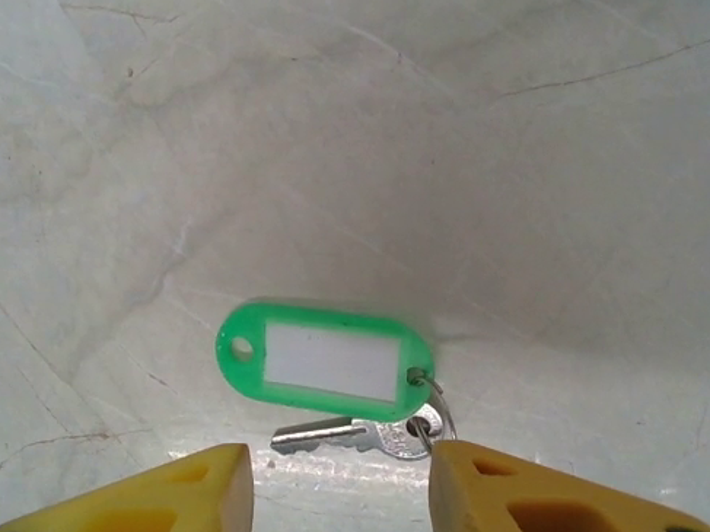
Q1. What's the camera depth reading for the green plastic tag at pixel (325, 359)? Tell me briefly.
A1. I'd say 127 mm.

Q2. Please compute the straight-line distance between the key at pixel (359, 436) and the green plastic tag at pixel (325, 359). Tell me briefly.
A2. Just about 19 mm.

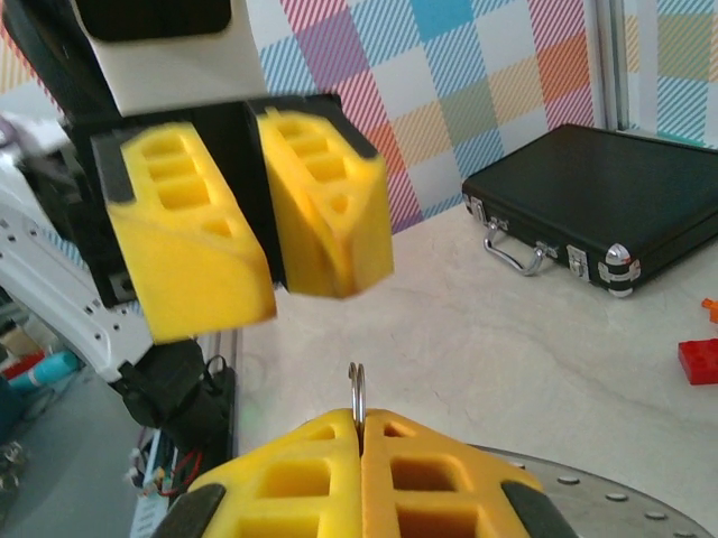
Q3. What's the camera depth reading for point (192, 411)? Tell me briefly.
A3. I'd say 479 mm.

Q4. Please compute the straight-line distance between the red block at pixel (698, 361) and point (192, 411). Tell me briefly.
A4. Just about 481 mm.

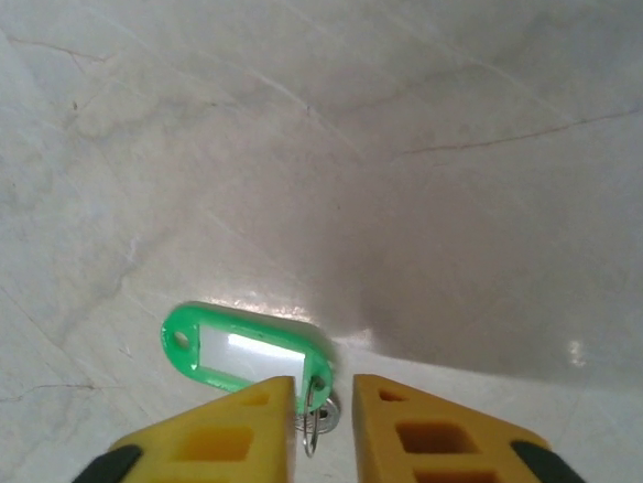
Q5. What's the camera depth reading for the key at pixel (250, 353)? Tell me briefly.
A5. I'd say 114 mm.

Q6. Please compute the straight-line distance between the key at pixel (250, 353) and point (41, 157). Tell me briefly.
A6. Just about 74 mm.

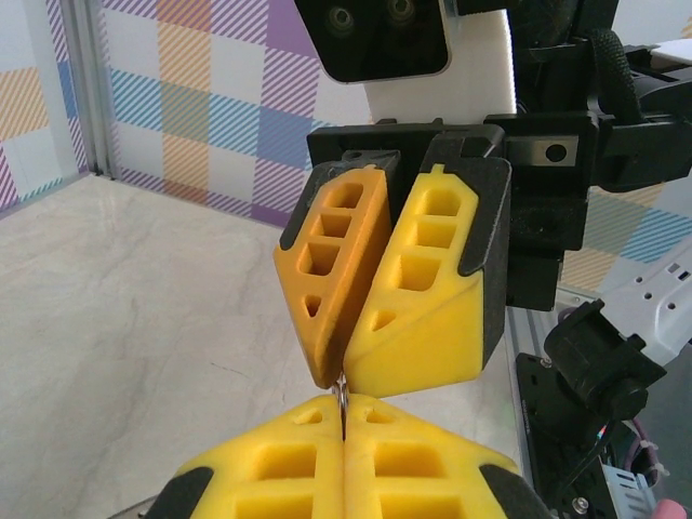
Q7. What's the camera depth reading for point (633, 423)? Tell me briefly.
A7. I'd say 487 mm.

Q8. Please compute the straight-line distance between point (250, 69) and point (194, 273). Tell me briefly.
A8. Just about 330 mm.

